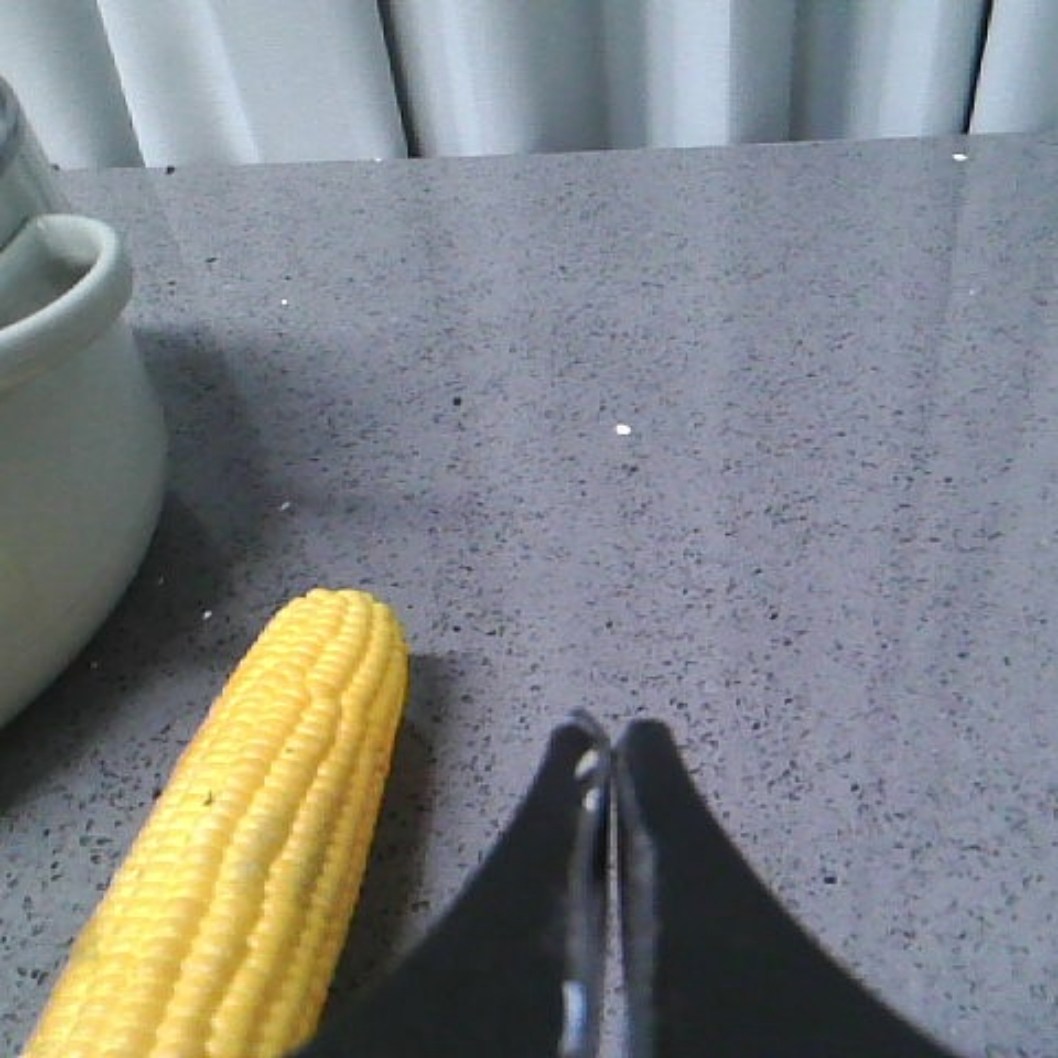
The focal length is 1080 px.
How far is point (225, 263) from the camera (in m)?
0.511
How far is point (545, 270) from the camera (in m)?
0.489
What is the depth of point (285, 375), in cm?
43.4
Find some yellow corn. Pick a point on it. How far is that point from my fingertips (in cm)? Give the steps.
Where the fingertips would meet: at (614, 799), depth ~ 11.7 cm
Yellow corn: at (206, 957), depth ~ 19.7 cm
Forward = object depth - fingertip depth = 19.7 - 11.7 = 8.0 cm
Right of the fingertips ~ -7.3 cm
Down from the fingertips ~ 5.0 cm
Straight-line distance = sqrt(forward**2 + right**2 + down**2) = sqrt(8.0**2 + (-7.3)**2 + 5.0**2) = 11.9 cm
